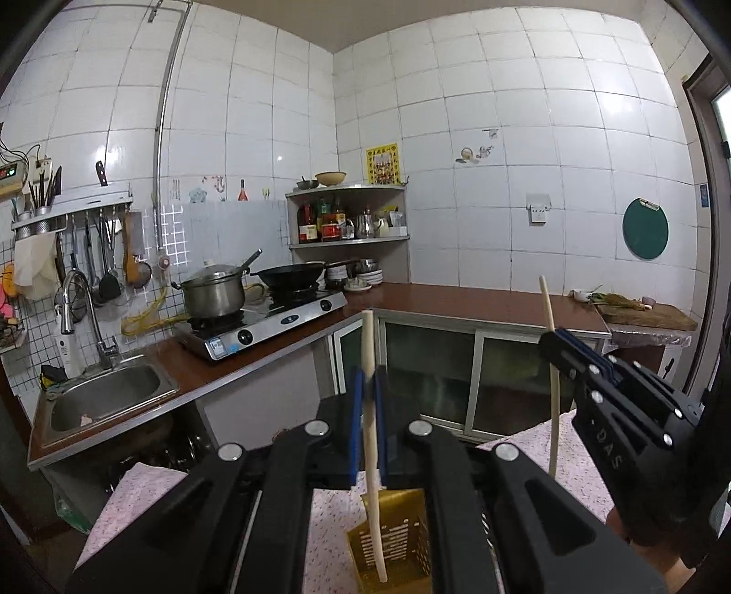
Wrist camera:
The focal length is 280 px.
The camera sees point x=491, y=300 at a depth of 52 in.
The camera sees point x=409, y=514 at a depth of 8 in.
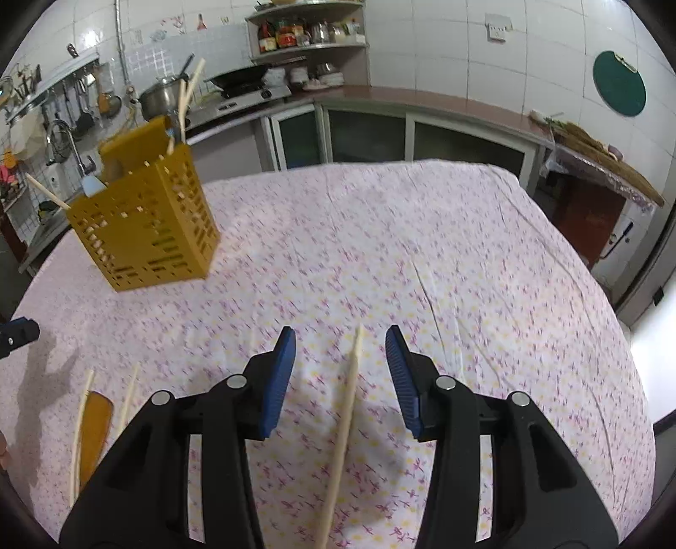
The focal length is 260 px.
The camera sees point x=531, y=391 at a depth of 5 in.
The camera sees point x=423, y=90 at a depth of 48 in.
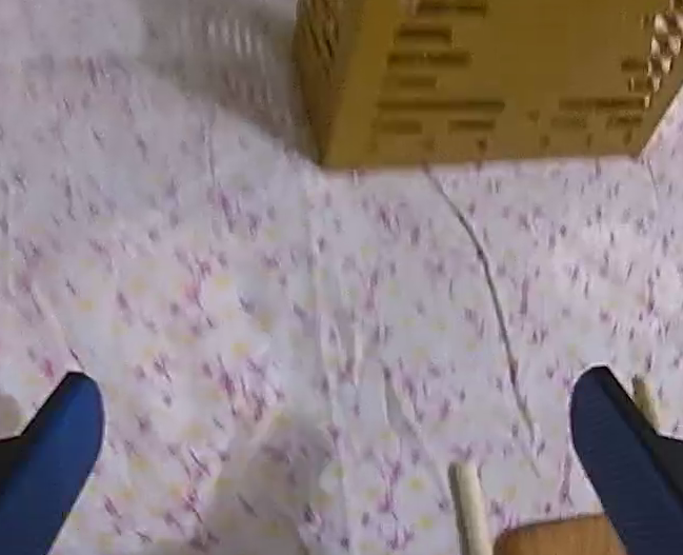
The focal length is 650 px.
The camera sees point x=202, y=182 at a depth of 9 in.
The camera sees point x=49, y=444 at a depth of 4 in.
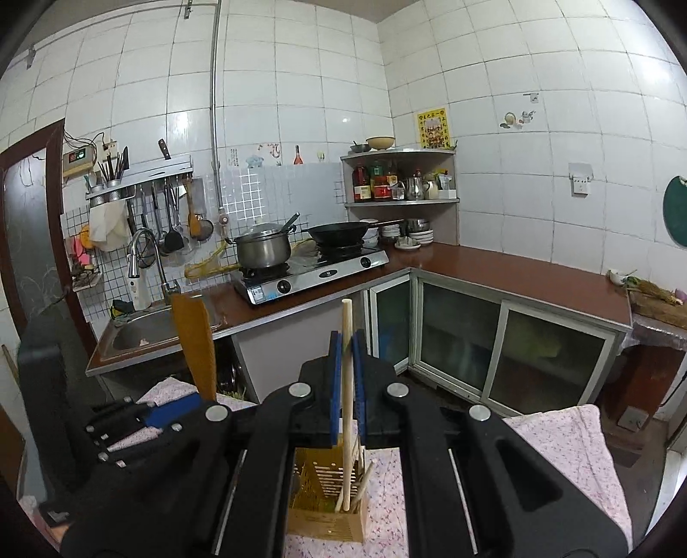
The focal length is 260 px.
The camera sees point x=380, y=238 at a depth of 73 in.
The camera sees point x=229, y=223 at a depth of 51 in.
